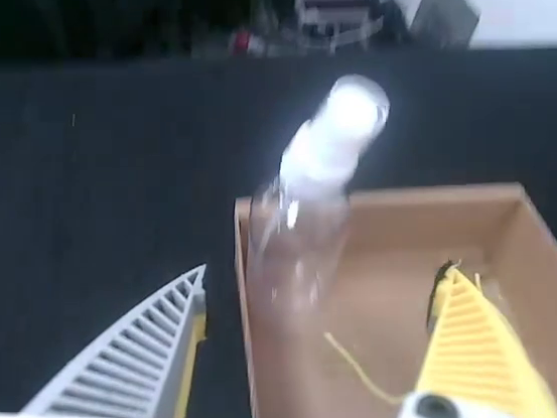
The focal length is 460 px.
(1) Which one is deeper in the image, pixel column 396, row 135 or pixel column 374, row 221?
(1) pixel column 396, row 135 (2) pixel column 374, row 221
Solution: (1) pixel column 396, row 135
(2) Which one is deeper in the image, pixel column 96, row 317 or pixel column 417, row 259?
(1) pixel column 96, row 317 (2) pixel column 417, row 259
Solution: (2) pixel column 417, row 259
(3) Which one is deeper in the image, pixel column 60, row 124 or pixel column 99, row 327?
(1) pixel column 99, row 327 (2) pixel column 60, row 124
Solution: (2) pixel column 60, row 124
(4) What's the depth to pixel column 370, row 301?
(1) 14.5 centimeters (2) 8.1 centimeters (3) 25.9 centimeters
Solution: (3) 25.9 centimeters
